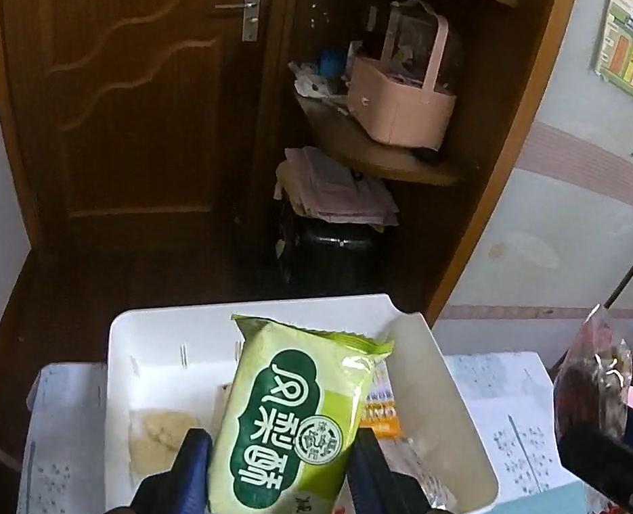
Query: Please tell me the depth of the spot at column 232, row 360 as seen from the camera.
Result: Around 431 millimeters.
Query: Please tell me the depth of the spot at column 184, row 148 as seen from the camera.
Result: Around 1285 millimeters.
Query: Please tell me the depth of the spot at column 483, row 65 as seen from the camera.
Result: Around 738 millimeters.
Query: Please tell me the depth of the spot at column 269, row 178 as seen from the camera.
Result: Around 1393 millimeters.
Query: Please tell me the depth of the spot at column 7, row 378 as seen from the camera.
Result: Around 975 millimeters.
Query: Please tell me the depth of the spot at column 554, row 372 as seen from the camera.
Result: Around 1434 millimeters.
